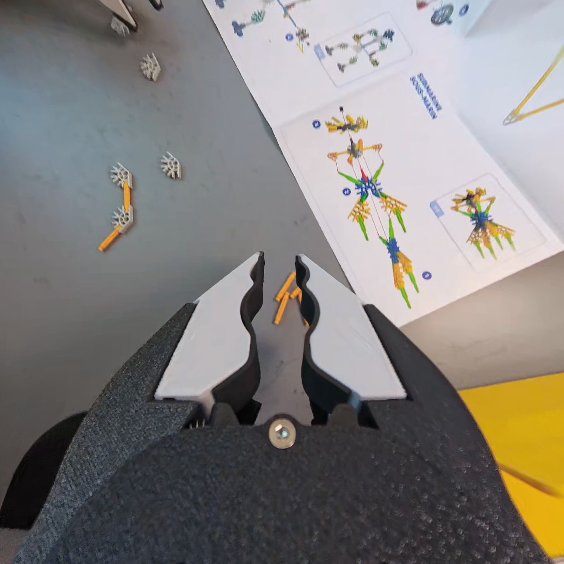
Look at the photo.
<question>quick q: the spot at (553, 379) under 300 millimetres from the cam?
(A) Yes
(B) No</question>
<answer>A</answer>
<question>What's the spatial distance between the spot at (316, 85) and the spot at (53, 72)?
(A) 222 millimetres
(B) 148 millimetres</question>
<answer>A</answer>
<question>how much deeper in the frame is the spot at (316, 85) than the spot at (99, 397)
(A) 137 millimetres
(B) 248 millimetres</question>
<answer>A</answer>
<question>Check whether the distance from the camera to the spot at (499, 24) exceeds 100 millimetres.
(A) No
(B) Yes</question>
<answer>B</answer>
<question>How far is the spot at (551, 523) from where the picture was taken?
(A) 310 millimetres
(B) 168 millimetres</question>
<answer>B</answer>
